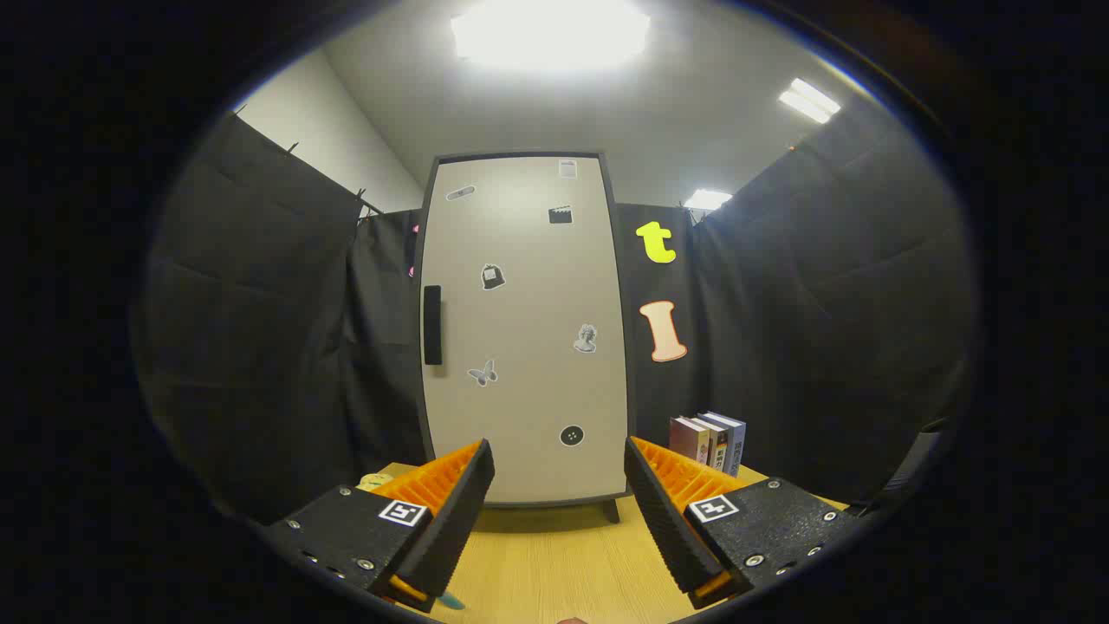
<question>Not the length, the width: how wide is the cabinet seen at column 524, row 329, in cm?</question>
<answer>34.1cm</answer>
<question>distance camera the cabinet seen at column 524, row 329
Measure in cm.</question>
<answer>46.0cm</answer>
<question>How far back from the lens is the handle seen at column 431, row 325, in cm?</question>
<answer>43.0cm</answer>
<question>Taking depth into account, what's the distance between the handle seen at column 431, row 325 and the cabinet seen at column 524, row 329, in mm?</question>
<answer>154mm</answer>
